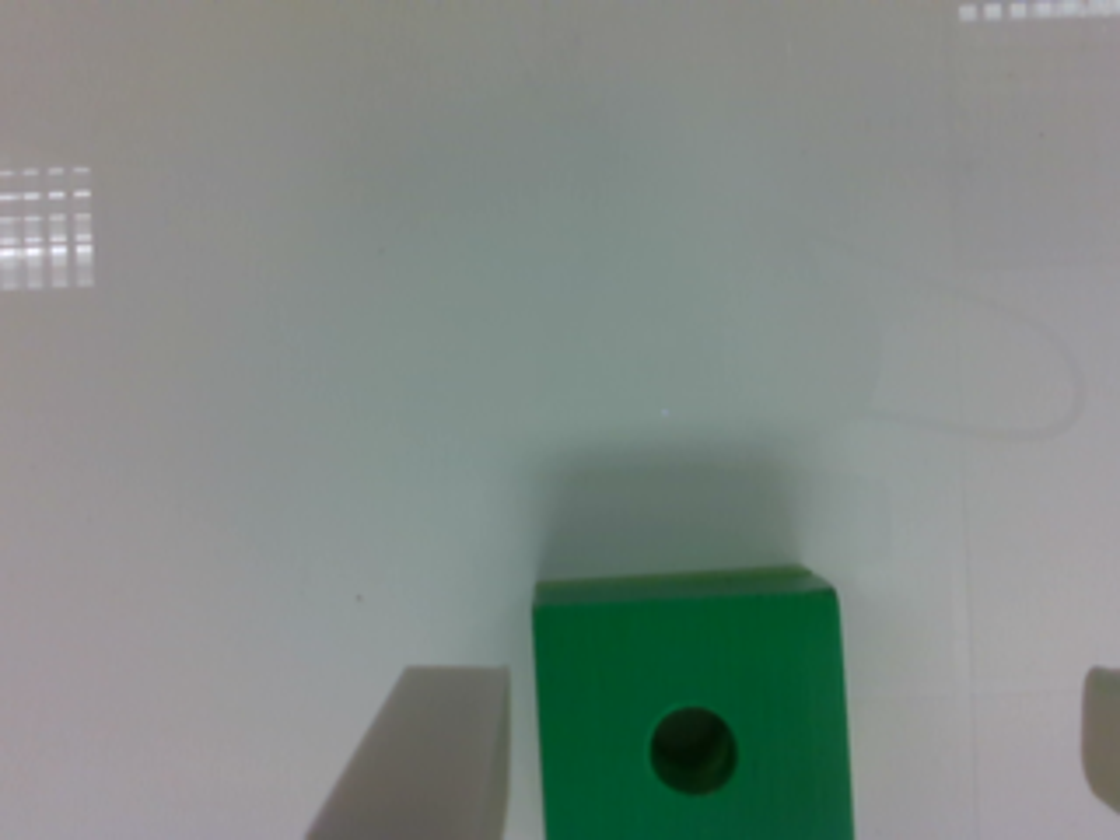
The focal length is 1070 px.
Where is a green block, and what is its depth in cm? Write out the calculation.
Pixel: (691, 691)
Endpoints: (539, 719), (846, 701)
Apparent size = √((846 - 539)² + (719 - 701)²) = 308 px
True size ≈ 5.9 cm
Distance from the camera = focal length · true size / apparent size = 1070 · 5.9 / 308 = 20.5 cm
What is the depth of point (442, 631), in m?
0.24
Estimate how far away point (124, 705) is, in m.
0.24
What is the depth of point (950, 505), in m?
0.24
